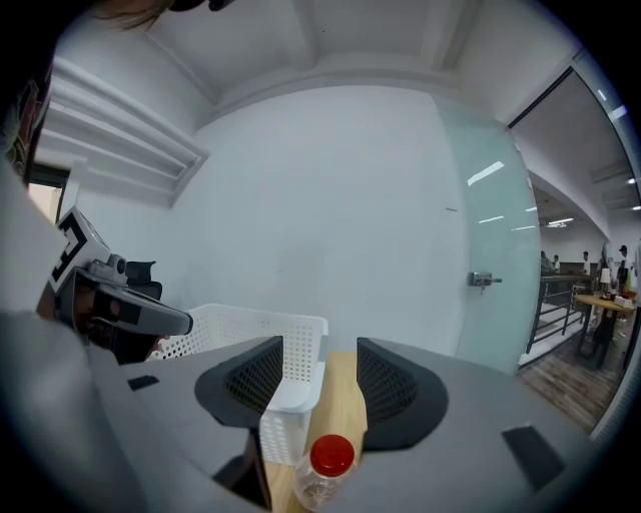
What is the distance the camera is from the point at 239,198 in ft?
3.137

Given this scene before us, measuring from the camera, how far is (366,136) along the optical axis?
31.52 inches

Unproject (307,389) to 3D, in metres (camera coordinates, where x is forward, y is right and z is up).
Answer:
(0.345, -0.028, -0.353)

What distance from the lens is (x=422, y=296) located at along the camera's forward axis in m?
0.768

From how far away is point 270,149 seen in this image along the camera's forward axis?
2.988ft

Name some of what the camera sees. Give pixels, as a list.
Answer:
- white basket [288, 400]
- wooden worktop [343, 402]

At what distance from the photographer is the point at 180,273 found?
1.081 metres

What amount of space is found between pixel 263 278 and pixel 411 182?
3.546ft

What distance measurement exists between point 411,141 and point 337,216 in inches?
28.92

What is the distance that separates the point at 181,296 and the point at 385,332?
1.659 m

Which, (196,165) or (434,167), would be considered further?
(196,165)

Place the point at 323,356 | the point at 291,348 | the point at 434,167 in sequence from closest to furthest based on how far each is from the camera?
the point at 323,356 < the point at 291,348 < the point at 434,167

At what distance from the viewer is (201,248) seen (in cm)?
102.6

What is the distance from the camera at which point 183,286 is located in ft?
3.532

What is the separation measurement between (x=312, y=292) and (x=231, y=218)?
0.758 metres

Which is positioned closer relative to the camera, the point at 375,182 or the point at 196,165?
the point at 375,182

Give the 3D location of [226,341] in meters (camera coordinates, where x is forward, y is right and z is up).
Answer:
(0.391, -0.278, -0.243)

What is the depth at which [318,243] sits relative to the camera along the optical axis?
0.868 m
